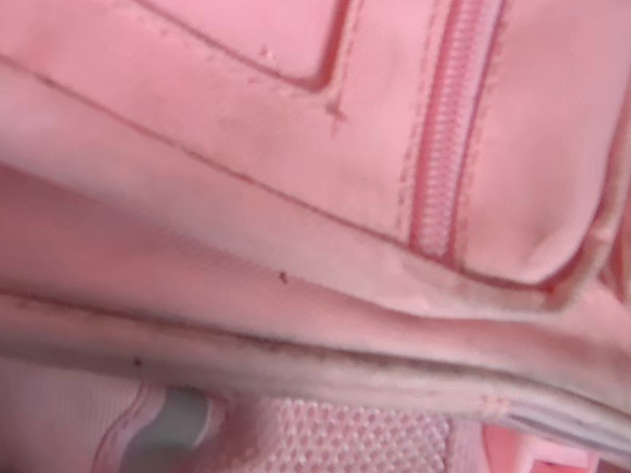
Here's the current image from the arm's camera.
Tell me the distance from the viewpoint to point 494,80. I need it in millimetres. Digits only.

117

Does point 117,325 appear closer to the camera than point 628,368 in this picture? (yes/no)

Yes.

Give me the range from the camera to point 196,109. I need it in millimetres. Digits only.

82

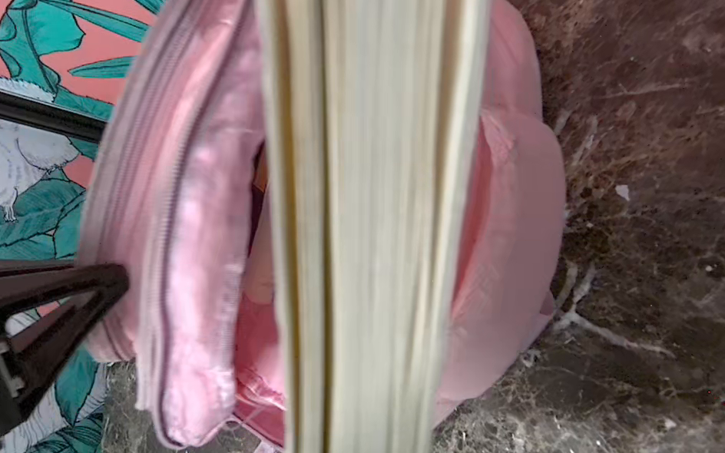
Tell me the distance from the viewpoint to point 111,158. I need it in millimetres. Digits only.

254

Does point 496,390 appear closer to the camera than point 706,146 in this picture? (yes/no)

No.

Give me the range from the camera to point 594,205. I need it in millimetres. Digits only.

256

